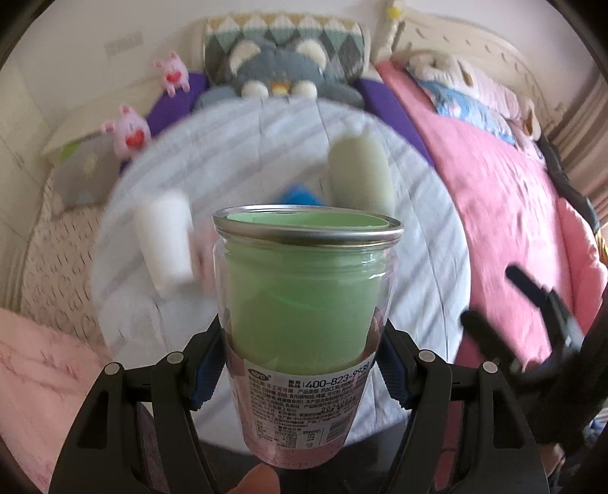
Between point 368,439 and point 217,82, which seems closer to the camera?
point 368,439

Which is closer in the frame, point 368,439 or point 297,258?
point 297,258

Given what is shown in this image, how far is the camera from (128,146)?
0.424 m

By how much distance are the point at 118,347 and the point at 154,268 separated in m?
0.120

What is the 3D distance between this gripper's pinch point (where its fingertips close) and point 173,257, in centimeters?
13.6

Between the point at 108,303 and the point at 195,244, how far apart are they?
0.150 metres

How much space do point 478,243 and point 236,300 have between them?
2.127 ft

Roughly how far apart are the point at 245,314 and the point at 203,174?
0.279 m

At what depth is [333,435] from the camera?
8.1cm

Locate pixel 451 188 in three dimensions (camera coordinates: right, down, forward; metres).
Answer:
(0.433, -0.175, 0.549)

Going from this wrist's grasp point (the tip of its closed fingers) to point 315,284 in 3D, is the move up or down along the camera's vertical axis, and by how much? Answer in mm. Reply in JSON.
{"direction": "up", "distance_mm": 25}

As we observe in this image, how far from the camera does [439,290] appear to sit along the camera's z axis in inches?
10.21

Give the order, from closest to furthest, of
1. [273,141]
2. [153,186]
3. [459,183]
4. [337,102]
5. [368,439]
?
[368,439] → [153,186] → [273,141] → [459,183] → [337,102]

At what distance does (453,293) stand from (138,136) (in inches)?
27.97

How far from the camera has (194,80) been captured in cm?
63.7

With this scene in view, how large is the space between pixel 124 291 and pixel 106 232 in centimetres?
10.1

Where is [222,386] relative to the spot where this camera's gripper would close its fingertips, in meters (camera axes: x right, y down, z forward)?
(-0.077, 0.103, 0.068)

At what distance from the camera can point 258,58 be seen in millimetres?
615

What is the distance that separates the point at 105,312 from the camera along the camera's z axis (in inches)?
8.16

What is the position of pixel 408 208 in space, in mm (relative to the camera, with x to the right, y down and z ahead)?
(156, -59, 305)

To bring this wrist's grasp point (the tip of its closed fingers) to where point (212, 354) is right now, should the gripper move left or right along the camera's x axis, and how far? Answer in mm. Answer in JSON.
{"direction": "left", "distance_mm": 34}

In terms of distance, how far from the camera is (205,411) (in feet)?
0.607

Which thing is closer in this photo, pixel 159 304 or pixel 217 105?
pixel 159 304

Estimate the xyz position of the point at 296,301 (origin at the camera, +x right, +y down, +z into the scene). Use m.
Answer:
(-0.001, 0.015, 0.066)

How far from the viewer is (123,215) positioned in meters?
0.259

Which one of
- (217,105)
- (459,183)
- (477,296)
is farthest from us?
(459,183)

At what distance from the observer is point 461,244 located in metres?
0.293
